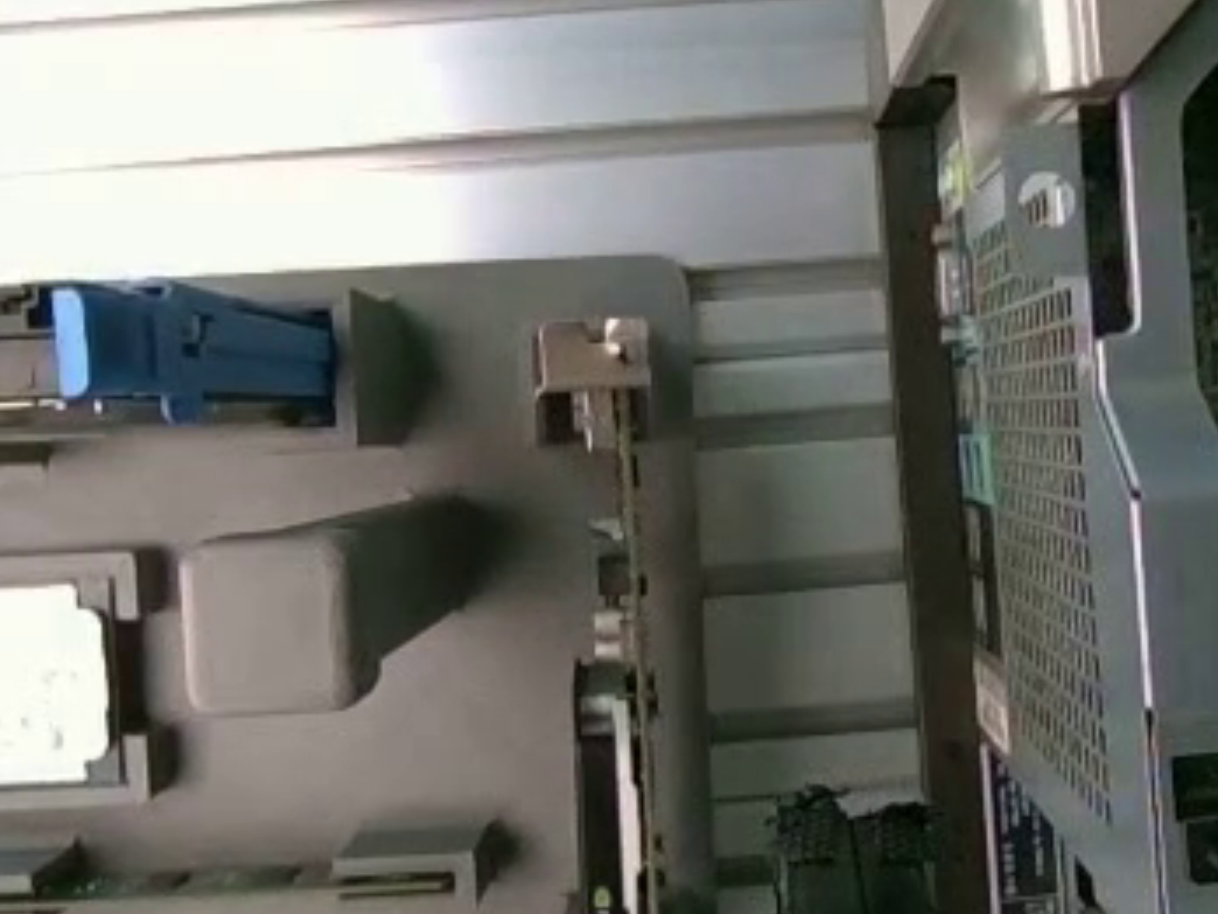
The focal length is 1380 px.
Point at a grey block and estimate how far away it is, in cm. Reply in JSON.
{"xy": [299, 611], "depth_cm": 22.3}
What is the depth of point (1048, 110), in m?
0.225
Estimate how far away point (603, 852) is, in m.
0.291
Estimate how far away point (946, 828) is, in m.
0.359
